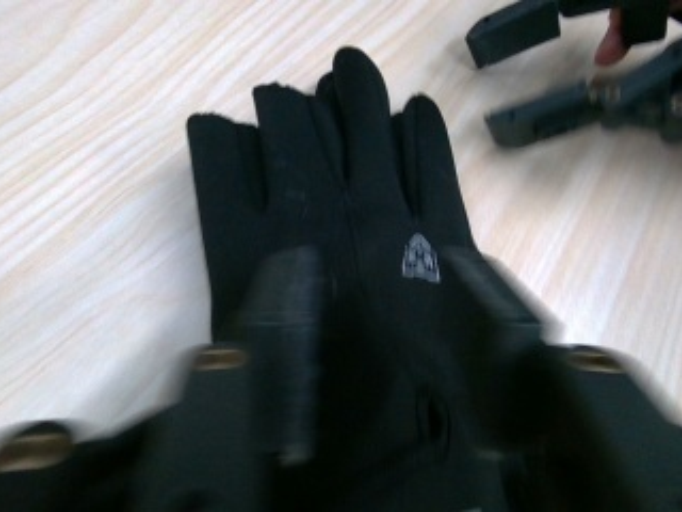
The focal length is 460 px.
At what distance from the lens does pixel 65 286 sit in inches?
5.96

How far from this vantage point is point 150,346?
0.15 metres

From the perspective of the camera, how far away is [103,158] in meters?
0.17

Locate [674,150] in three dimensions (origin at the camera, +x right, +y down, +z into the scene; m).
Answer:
(0.173, -0.055, 0.239)

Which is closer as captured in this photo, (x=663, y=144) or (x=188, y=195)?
(x=188, y=195)

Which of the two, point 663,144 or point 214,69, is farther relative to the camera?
point 663,144

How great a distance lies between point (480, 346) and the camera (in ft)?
0.27

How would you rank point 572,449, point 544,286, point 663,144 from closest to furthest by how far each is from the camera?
point 572,449
point 544,286
point 663,144

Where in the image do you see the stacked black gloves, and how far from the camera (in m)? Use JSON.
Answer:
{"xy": [344, 193], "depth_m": 0.179}

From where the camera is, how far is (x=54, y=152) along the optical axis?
0.17 metres

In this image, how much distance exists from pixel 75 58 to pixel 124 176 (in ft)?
0.21

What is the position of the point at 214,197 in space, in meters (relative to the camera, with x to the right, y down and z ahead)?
(-0.046, -0.021, 0.166)

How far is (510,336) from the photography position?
0.08 meters

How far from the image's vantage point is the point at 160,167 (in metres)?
0.18

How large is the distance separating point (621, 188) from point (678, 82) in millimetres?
63

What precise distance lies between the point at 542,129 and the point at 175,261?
0.16 metres

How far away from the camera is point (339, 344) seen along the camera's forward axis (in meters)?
0.15

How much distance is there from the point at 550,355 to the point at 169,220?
0.14m
